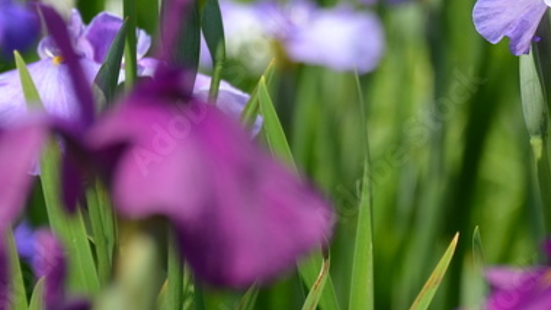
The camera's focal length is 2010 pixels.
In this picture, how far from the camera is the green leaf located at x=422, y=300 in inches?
Around 31.4 inches.
